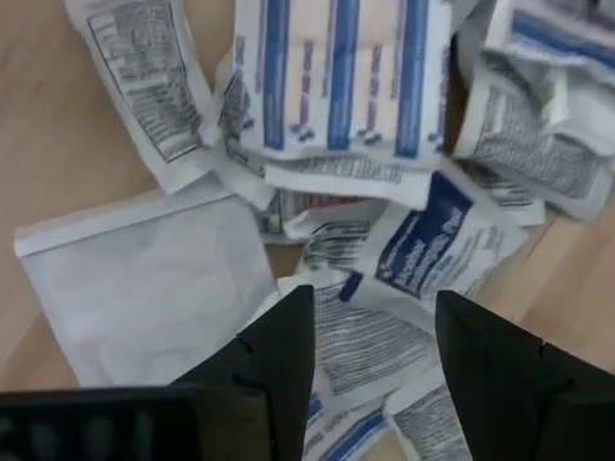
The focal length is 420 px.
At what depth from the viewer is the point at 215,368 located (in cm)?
6.6

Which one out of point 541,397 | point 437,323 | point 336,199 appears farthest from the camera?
point 336,199

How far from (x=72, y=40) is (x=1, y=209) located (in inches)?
2.03

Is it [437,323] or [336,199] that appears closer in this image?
[437,323]

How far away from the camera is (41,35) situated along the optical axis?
12.0 cm

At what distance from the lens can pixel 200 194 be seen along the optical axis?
124mm

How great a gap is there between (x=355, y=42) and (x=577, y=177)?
85 mm

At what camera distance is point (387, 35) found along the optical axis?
10.7 cm

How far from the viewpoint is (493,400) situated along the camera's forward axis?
0.237 feet

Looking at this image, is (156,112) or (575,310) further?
(575,310)

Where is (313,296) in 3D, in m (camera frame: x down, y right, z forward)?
(0.016, 0.002, 0.101)

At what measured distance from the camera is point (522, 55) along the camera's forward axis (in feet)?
0.357

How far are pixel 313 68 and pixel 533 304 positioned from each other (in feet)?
0.364

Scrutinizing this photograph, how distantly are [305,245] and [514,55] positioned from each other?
80mm

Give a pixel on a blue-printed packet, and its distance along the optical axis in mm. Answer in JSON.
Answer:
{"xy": [423, 250], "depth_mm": 125}

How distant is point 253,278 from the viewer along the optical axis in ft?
0.419

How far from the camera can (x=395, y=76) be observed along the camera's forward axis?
0.107 metres

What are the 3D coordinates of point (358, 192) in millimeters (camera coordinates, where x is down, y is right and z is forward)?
(-10, 14, 114)
